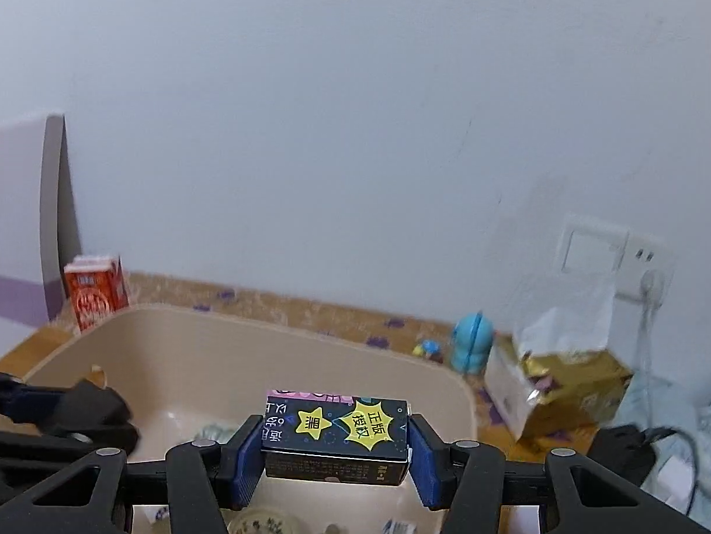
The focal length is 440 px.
Operator: So how long's the black star-printed cardboard box at (x=316, y=437)? [centimeters] Digits only.
Robot: 4.3
Operator: Edge to edge, how wide is the black star-printed cardboard box at (x=316, y=437)? [centimeters] Digits only.
Robot: 2.7
Operator: Is the blue toy at (x=472, y=337) nearer the camera than the black star-printed cardboard box at (x=316, y=437), or is it the reverse?
Robot: black star-printed cardboard box
Operator: How far are the blue toy at (x=472, y=337) and the black star-printed cardboard box at (x=316, y=437) from each other? [centimeters] Digits only.
Robot: 36.7
